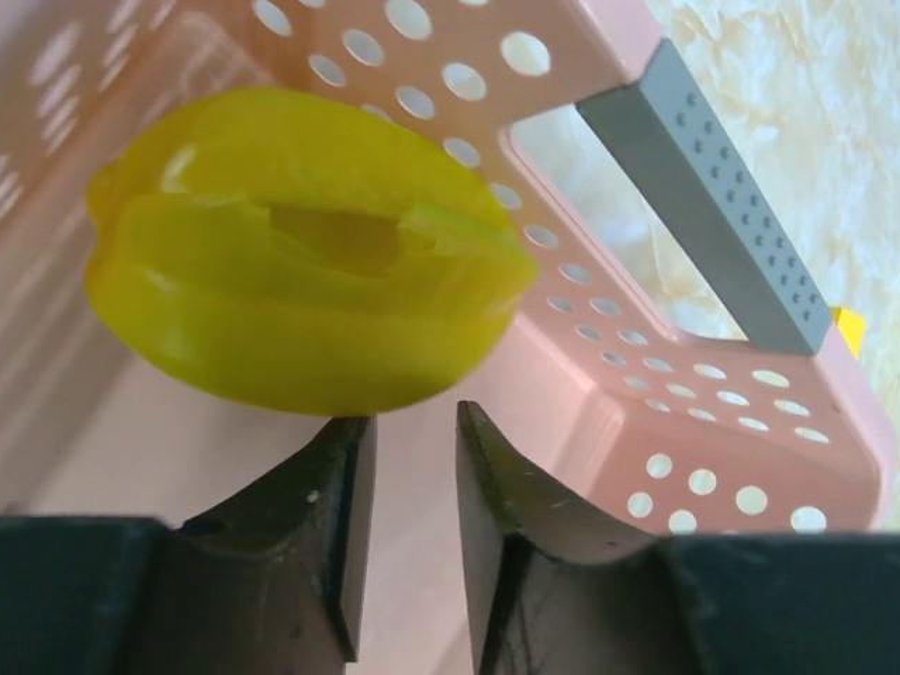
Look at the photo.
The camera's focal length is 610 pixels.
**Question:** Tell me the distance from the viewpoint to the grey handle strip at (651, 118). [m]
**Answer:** ~0.095 metres

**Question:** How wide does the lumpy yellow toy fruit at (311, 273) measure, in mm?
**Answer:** ~59 millimetres

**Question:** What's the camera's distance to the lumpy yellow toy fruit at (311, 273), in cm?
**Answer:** ~10.7 centimetres

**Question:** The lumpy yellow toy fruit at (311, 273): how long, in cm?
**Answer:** ~8.4 centimetres

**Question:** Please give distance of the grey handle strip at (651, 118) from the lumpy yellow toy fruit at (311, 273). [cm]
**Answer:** ~6.1 centimetres

